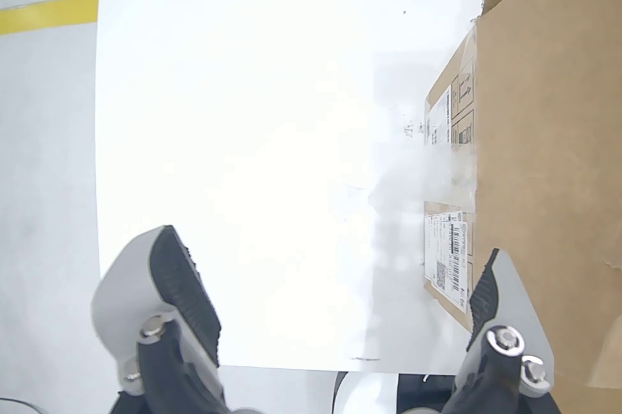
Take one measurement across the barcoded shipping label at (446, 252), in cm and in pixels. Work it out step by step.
True span ≈ 8.3 cm
Opposite edges: (446, 213), (446, 297)
Span in pixels = 297 − 213 = 84 px
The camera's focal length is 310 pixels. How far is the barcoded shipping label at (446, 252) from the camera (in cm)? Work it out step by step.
Distance from the camera = focal length × true span ÷ span in pixels = 310 × 8.3 ÷ 84 = 30.6 cm
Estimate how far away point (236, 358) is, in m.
0.408
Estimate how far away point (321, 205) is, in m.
0.386
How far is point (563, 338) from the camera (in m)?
0.151
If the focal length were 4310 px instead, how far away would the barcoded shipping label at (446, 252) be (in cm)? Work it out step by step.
Distance from the camera = focal length × true span ÷ span in pixels = 4310 × 8.3 ÷ 84 = 425.9 cm
